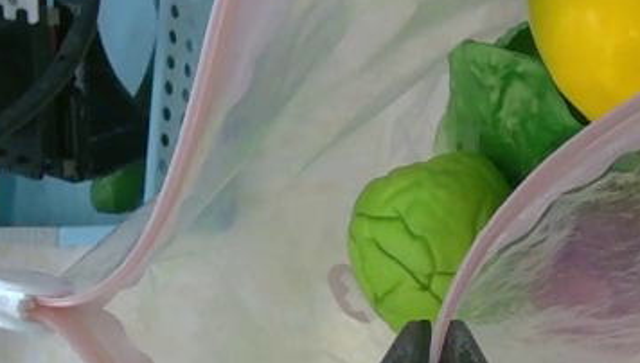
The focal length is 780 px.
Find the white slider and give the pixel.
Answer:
(9, 299)

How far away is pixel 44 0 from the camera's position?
0.432 m

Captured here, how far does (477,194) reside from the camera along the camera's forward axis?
0.830 ft

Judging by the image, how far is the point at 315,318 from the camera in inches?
18.65

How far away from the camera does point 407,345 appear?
126 millimetres

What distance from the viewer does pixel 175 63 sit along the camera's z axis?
0.458 metres

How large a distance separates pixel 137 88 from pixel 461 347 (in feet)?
1.547

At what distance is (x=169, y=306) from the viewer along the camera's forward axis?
513mm

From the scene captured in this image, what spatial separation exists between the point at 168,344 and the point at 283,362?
3.09 inches

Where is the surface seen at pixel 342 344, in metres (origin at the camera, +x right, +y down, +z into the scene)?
(0.015, 0.096, 0.461)

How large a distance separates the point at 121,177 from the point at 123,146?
0.089ft

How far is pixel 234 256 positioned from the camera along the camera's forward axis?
0.499 meters

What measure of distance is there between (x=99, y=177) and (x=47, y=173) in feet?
0.085

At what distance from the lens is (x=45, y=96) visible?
1.374ft

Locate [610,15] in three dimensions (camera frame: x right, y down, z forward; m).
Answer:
(0.080, -0.046, 0.207)
